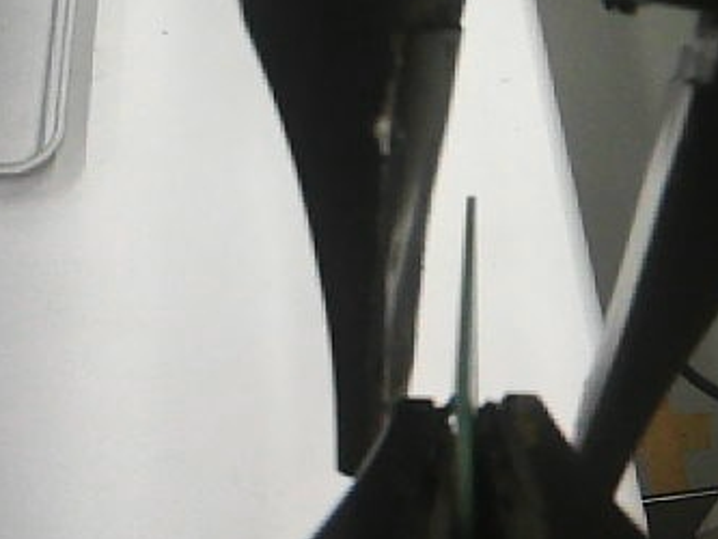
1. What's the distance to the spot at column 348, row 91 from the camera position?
roughly 13.2 centimetres
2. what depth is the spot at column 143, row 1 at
roughly 42.5 centimetres
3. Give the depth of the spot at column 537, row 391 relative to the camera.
roughly 34.8 centimetres
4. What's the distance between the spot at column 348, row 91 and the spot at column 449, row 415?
roughly 4.2 centimetres
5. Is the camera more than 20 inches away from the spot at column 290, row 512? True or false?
false
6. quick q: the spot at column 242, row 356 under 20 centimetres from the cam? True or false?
false
